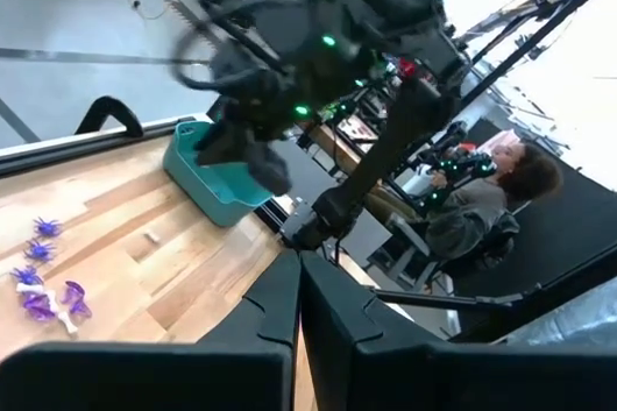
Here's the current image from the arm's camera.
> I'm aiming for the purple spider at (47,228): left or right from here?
Pretty sure it's left.
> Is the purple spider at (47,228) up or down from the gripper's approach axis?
Move the gripper down.
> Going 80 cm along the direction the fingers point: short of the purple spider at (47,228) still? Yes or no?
No
